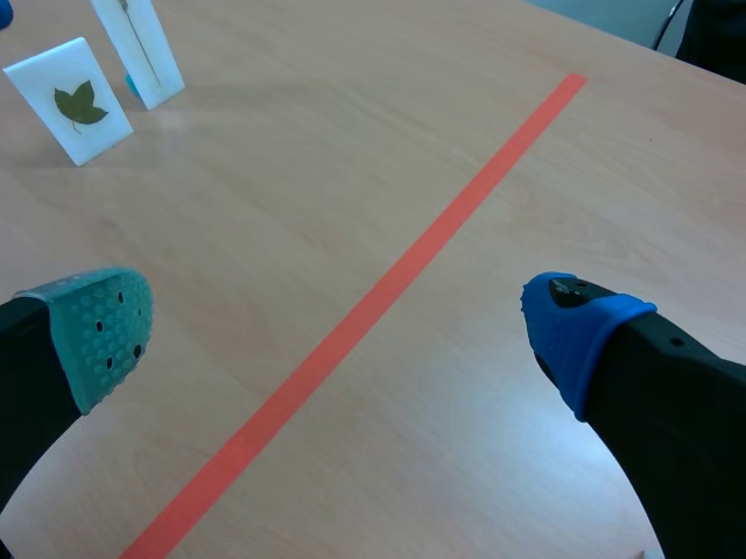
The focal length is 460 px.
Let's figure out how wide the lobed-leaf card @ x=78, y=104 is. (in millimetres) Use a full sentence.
The real-world width of the lobed-leaf card @ x=78, y=104 is close to 60 millimetres.
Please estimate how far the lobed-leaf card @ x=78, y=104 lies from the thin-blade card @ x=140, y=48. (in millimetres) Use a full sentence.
The real-world distance between the lobed-leaf card @ x=78, y=104 and the thin-blade card @ x=140, y=48 is approximately 75 millimetres.
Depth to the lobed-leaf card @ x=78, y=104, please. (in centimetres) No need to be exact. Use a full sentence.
The z-distance from the camera to the lobed-leaf card @ x=78, y=104 is 37 centimetres.
